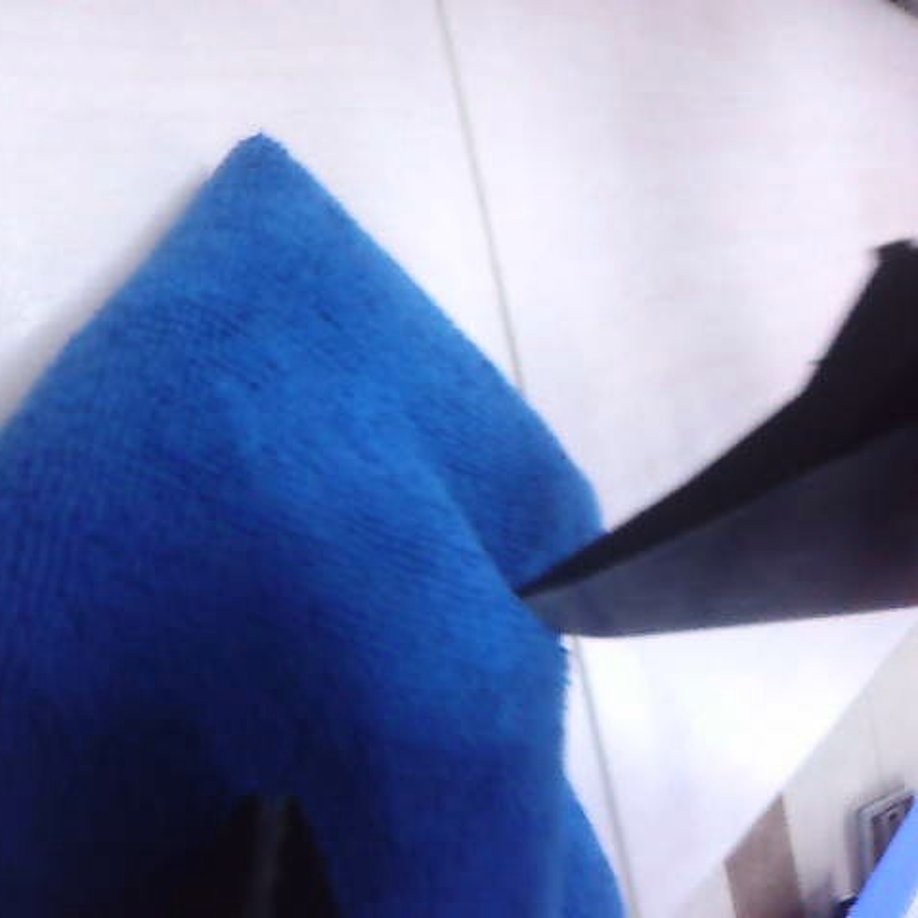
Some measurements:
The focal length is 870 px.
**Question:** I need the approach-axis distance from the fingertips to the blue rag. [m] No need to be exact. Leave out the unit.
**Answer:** 0.03

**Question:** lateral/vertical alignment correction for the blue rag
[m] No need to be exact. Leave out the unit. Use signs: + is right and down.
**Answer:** (-0.01, -0.01)

